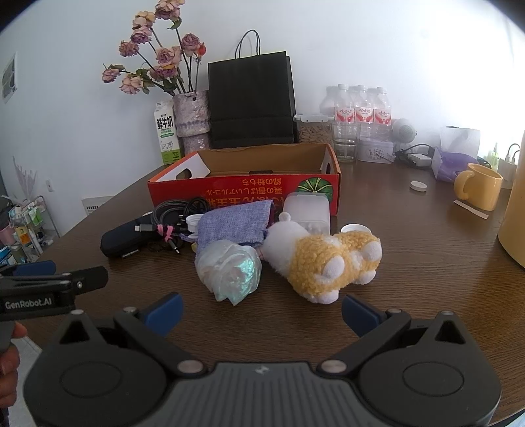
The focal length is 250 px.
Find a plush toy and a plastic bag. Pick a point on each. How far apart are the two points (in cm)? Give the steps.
Plush toy: pixel (318, 264), depth ≈ 20.5 cm
Plastic bag: pixel (228, 267), depth ≈ 21.8 cm
Difference in the image plane ≈ 7.8 cm
Depth difference = 21.8 - 20.5 = 1.3 cm
Straight-line distance = sqrt(difference in the image plane^2 + depth difference^2) = sqrt(7.8^2 + 1.3^2) = 7.9 cm
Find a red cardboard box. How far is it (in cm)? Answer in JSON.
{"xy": [314, 166], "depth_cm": 56.8}
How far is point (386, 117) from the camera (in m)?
0.618
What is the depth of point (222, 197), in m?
0.394
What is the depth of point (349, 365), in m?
0.057
